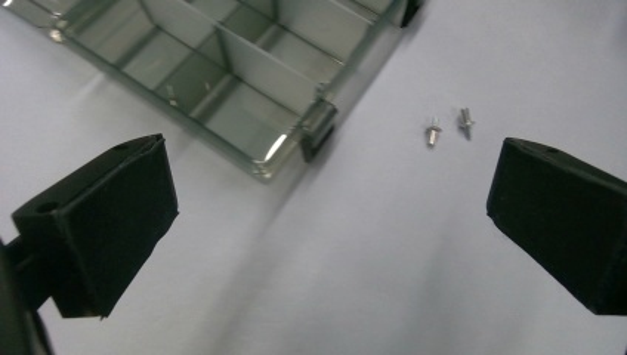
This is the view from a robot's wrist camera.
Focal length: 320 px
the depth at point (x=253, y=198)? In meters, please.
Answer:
Approx. 0.179 meters
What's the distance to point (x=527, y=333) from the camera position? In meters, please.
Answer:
Approx. 0.169 meters
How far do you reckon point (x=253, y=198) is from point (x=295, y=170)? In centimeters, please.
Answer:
Approx. 2.8 centimeters
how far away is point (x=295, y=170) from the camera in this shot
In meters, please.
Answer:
Approx. 0.186 meters
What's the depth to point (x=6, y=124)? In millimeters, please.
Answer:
Approx. 181 millimeters
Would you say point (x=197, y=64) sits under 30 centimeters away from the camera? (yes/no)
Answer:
Yes
